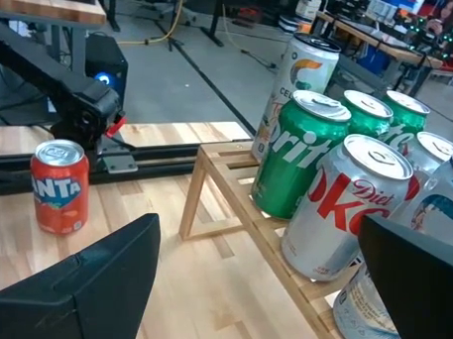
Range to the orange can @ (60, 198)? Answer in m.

I'd say 0.397 m.

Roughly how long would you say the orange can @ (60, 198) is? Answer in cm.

12.7 cm.

